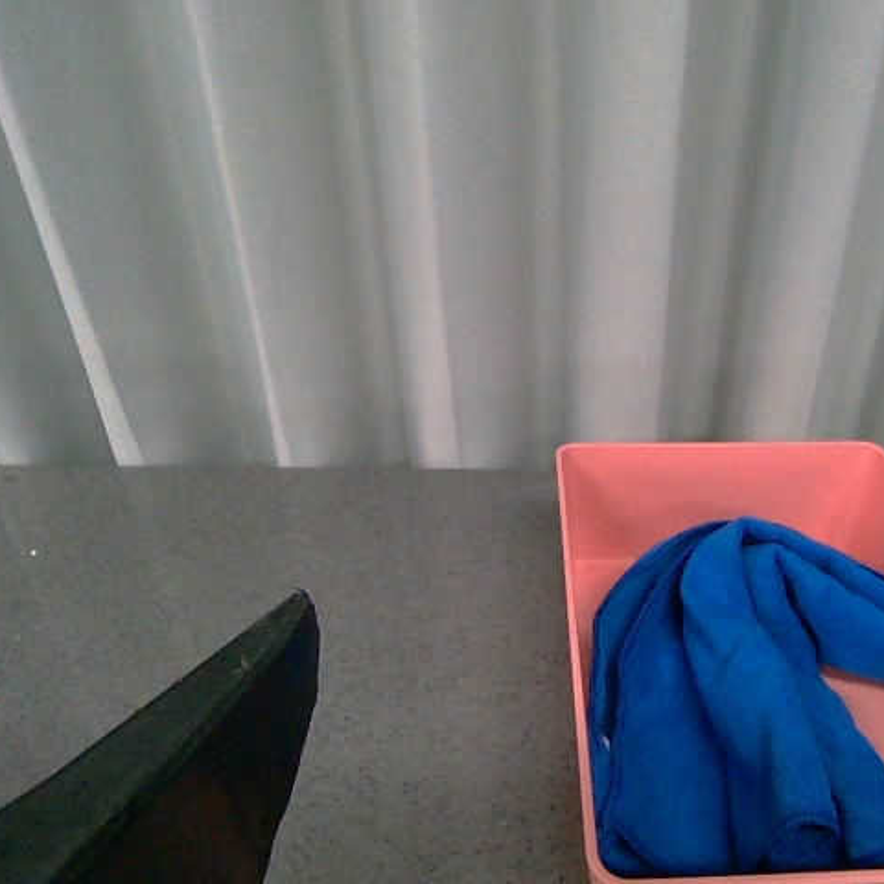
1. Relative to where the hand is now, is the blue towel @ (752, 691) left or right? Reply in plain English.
In the photo, the blue towel @ (752, 691) is found to the right of the gripper.
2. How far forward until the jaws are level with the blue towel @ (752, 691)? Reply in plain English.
Projected onto the approach axis, the distance from the fingertips to the blue towel @ (752, 691) comes to 19.7 cm.
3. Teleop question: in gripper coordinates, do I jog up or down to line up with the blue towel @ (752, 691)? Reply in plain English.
In the gripper frame, pointing straight at the blue towel @ (752, 691) requires the gripper to move down.
